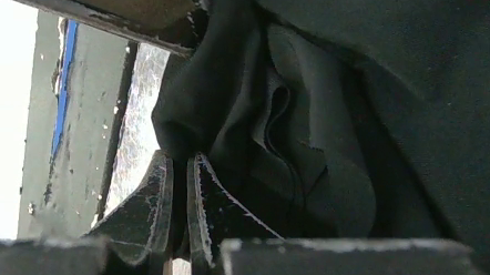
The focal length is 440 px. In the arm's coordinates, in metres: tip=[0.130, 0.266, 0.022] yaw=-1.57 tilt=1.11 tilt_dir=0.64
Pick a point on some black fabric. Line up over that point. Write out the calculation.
Black fabric: pixel (359, 93)
Going straight down, the gripper lands at: (204, 163)
Error right in the image ≈ 0.060 m
Error up in the image ≈ 0.026 m
Image right, in the arm's axes = (cos(yaw), sin(yaw)) = (cos(-1.57), sin(-1.57)) = (0.001, -1.000)
Image up, in the arm's axes = (-sin(yaw), cos(yaw)) = (1.000, 0.001)
Move = error right · image right + error up · image up = 0.060 · (0.001, -1.000) + 0.026 · (1.000, 0.001) = (0.026, -0.060) m
Target = tip + move = (0.130, 0.266) + (0.026, -0.060) = (0.156, 0.206) m
Length of the move = √(0.026² + (-0.060)²) = 0.065 m
Lined up before the move (within 0.02 m)? 0.065 ≥ 0.02, so no
